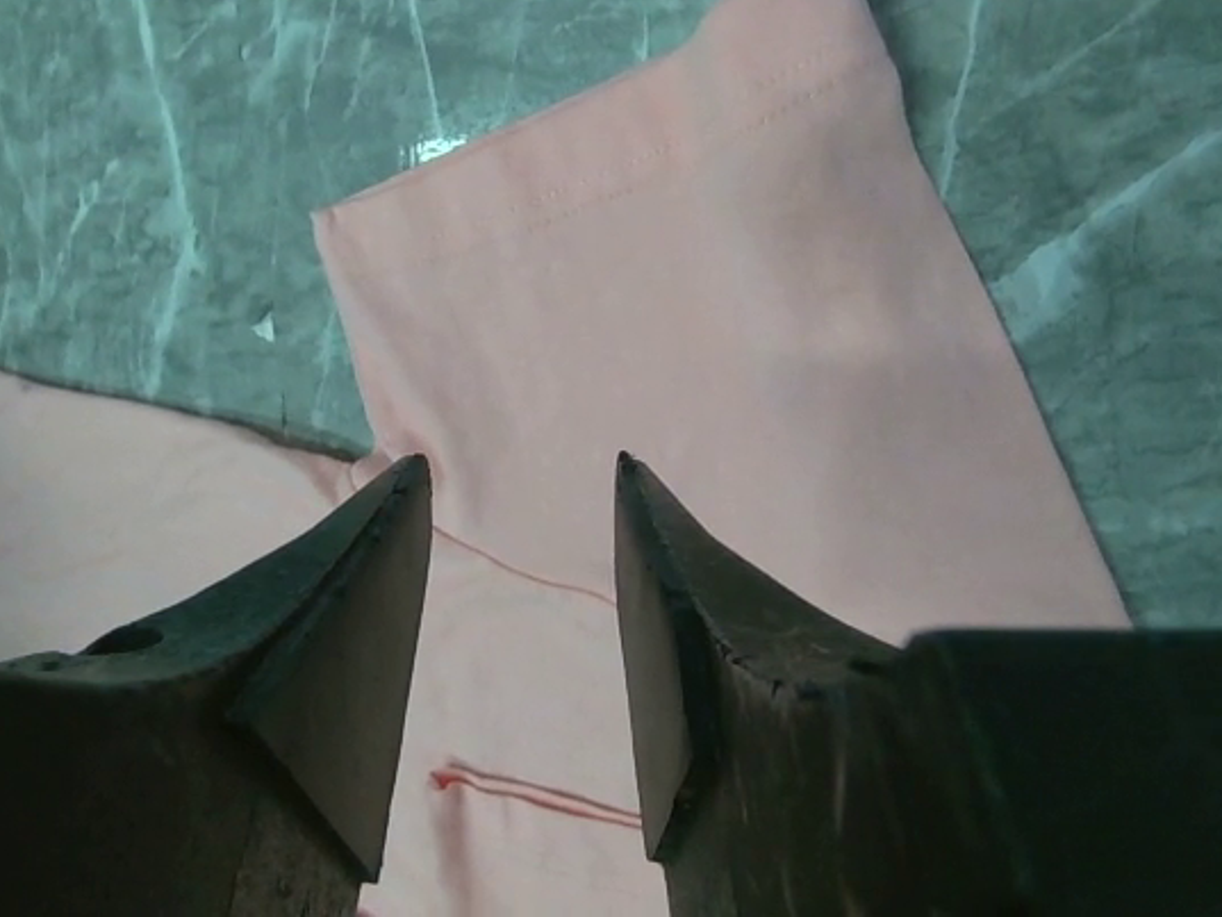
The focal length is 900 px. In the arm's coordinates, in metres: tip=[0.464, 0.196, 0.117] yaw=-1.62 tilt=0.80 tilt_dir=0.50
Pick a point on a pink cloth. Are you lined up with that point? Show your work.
Pink cloth: at (702, 269)
Going straight down, the gripper lands at: (711, 365)
Offset right in the picture ≈ -0.003 m
Offset up in the picture ≈ 0.025 m
Picture right, in the arm's axes = (cos(yaw), sin(yaw)) = (cos(-1.62), sin(-1.62)) = (-0.049, -0.999)
Picture up, in the arm's axes = (-sin(yaw), cos(yaw)) = (0.999, -0.049)
Move = offset right × picture right + offset up × picture up = -0.003 × (-0.049, -0.999) + 0.025 × (0.999, -0.049) = (0.025, 0.002) m
New position = tip + move = (0.464, 0.196) + (0.025, 0.002) = (0.489, 0.198) m
Distance to move = √(0.025² + 0.002²) = 0.025 m
Lined up (within 0.02 m)? 0.025 ≥ 0.02, so no
